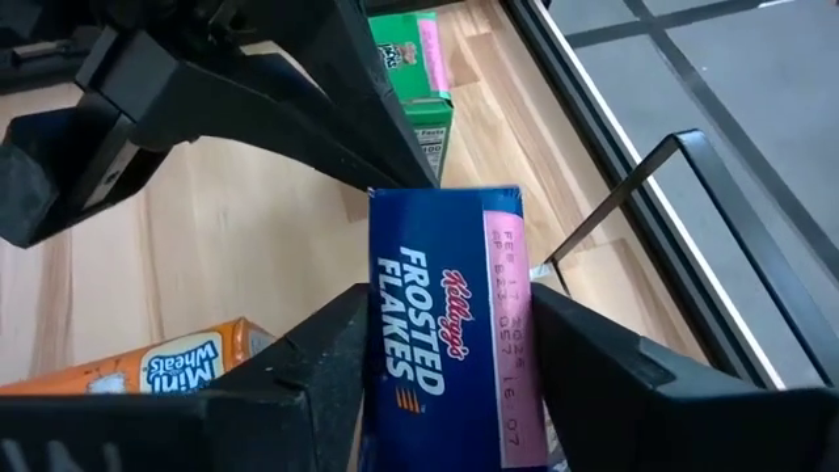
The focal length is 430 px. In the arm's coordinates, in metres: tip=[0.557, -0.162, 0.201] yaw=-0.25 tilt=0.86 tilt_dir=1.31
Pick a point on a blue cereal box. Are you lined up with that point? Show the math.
Blue cereal box: at (451, 333)
Spot straight below the gripper: (458, 306)
Offset right in the image ~ -0.003 m
Offset up in the image ~ -0.011 m
Image right, in the arm's axes = (cos(yaw), sin(yaw)) = (cos(-0.25), sin(-0.25)) = (0.969, -0.247)
Image up, in the arm's axes = (-sin(yaw), cos(yaw)) = (0.247, 0.969)
Move = offset right * image right + offset up * image up = -0.003 * (0.969, -0.247) + (-0.011) * (0.247, 0.969) = (-0.006, -0.010) m
New position = tip + move = (0.557, -0.162) + (-0.006, -0.010) = (0.551, -0.172) m
Distance to move = sqrt((-0.006)**2 + (-0.010)**2) = 0.012 m
Lined up (within 0.02 m)? 0.012 < 0.02, so yes
